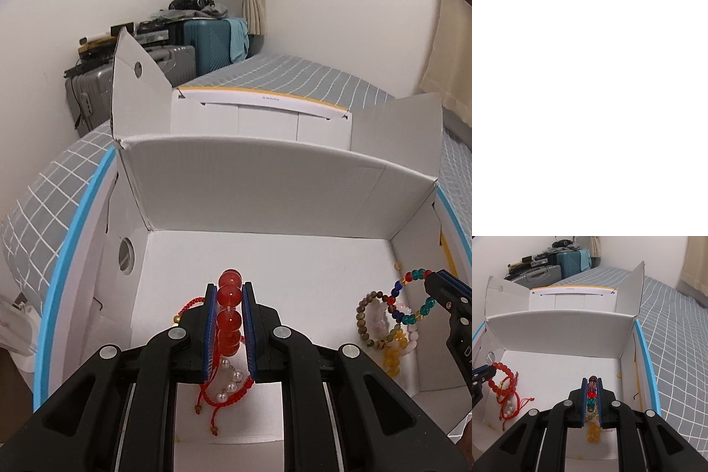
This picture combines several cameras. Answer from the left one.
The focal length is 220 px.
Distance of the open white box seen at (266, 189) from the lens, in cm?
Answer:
Approximately 19.7 cm.
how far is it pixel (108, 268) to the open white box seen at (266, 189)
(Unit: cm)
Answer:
Approximately 14.7 cm.
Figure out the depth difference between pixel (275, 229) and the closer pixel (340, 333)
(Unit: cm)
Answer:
Approximately 5.4 cm.
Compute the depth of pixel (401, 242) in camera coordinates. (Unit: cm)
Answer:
Approximately 24.1 cm.
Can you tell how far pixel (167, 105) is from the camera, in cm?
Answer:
Approximately 29.9 cm.
